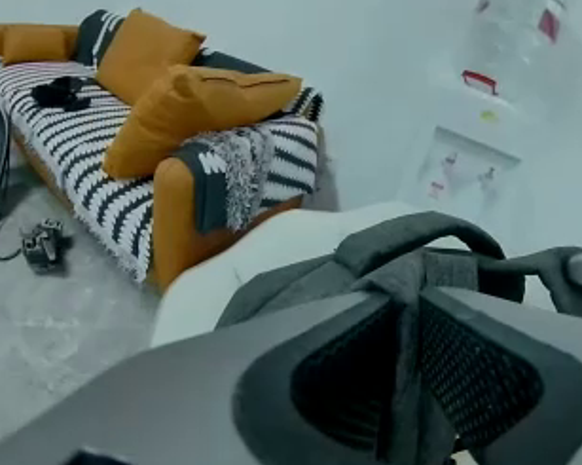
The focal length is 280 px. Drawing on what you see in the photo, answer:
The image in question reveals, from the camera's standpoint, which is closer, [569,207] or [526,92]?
[526,92]

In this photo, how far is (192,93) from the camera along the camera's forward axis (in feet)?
2.033

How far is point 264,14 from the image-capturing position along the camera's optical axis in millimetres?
1036

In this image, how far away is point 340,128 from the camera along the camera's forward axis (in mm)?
1099

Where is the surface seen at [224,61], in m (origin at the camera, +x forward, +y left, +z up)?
(1.172, 0.339, 0.715)

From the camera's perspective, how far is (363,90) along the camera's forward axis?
0.984 metres

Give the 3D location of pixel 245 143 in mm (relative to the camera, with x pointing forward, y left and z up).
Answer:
(760, 127, 226)

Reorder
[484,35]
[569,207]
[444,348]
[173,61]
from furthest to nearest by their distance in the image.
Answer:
[173,61] > [569,207] > [484,35] > [444,348]

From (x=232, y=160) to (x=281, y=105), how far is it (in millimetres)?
386

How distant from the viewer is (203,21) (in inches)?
46.65

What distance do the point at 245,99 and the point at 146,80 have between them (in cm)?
65.0

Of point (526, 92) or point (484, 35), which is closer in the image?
point (484, 35)

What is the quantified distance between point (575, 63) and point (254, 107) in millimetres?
1157

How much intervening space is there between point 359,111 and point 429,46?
14.73 inches

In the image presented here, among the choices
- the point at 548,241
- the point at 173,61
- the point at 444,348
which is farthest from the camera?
the point at 173,61

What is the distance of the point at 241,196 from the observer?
769mm

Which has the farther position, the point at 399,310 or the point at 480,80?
the point at 480,80

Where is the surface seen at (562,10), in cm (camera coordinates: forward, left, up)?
(47.7, -89.3, 75.7)

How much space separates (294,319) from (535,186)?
1187 mm

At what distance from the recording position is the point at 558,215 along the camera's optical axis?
0.827 meters

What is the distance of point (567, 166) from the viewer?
72.4 centimetres

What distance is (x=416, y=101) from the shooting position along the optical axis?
2.173 feet

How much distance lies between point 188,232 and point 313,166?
0.508m
